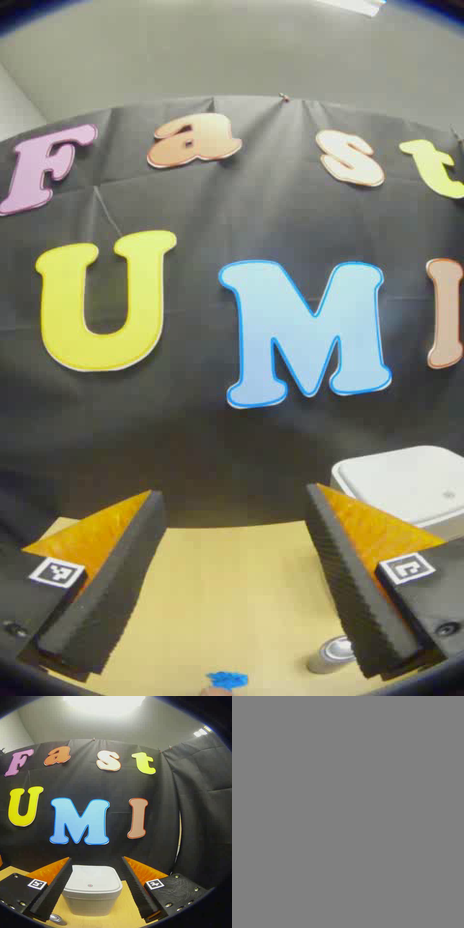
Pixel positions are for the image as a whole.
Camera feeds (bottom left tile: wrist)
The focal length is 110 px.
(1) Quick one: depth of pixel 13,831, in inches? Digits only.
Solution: 15.7
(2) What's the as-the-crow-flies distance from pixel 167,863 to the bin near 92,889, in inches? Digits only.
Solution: 26.5
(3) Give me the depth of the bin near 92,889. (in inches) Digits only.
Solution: 8.4
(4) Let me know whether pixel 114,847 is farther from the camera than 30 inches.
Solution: no
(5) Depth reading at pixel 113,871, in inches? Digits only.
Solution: 13.7
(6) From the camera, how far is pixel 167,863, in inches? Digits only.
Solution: 25.3
